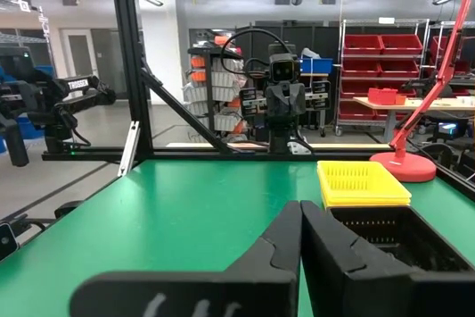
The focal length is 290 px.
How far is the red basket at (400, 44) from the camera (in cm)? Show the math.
Actual span ≈ 43.5 cm
Edges: (384, 44), (421, 44)
Span in pixels = 421 − 384 = 37 px
Depth = focal length × actual span ÷ span in pixels = 290 × 43.5 ÷ 37 = 340.9 cm
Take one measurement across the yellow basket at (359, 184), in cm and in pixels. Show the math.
Actual span ≈ 11.6 cm
Edges: (320, 183), (401, 183)
Span in pixels = 401 − 320 = 81 px
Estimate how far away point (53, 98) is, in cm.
69.6
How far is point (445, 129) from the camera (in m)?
3.015
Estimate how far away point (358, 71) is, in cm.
355.4
